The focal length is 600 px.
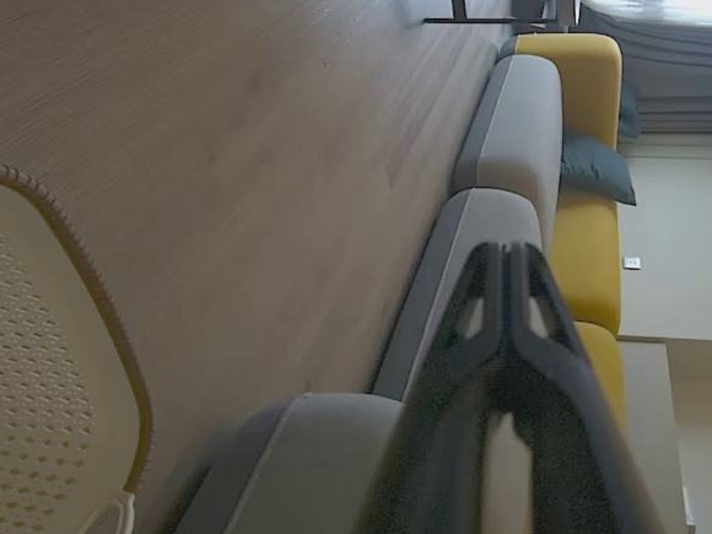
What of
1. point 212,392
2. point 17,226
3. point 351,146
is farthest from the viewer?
point 351,146

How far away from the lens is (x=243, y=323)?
979 millimetres

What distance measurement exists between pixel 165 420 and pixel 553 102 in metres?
2.08

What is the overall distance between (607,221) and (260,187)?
1.97 m

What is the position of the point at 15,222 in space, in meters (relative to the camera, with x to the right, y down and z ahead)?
(-0.219, -0.032, 0.463)

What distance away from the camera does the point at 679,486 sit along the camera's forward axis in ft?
6.10

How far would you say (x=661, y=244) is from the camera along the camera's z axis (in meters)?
2.76

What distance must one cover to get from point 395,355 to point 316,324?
1.082 ft

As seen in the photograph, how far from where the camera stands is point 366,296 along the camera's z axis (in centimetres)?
143.6

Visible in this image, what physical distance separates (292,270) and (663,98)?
3.20 m

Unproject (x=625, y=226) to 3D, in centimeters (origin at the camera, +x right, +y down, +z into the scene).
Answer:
(138.2, -19.3, 293.5)

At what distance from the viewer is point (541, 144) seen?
2.10 metres

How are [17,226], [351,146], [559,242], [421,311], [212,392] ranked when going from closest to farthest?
[17,226]
[212,392]
[351,146]
[421,311]
[559,242]

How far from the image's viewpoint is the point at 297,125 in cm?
108.1

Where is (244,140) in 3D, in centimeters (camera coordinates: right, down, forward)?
(-16.0, -18.8, 94.0)

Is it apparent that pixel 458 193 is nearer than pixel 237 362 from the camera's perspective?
No

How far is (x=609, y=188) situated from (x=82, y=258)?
8.342ft

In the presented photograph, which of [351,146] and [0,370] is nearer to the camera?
[0,370]

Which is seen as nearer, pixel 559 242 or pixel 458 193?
pixel 458 193

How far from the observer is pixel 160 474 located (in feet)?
2.72

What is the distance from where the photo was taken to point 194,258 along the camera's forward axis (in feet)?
2.83

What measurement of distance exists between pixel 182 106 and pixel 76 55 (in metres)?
0.16

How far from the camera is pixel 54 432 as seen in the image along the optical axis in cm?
57.0
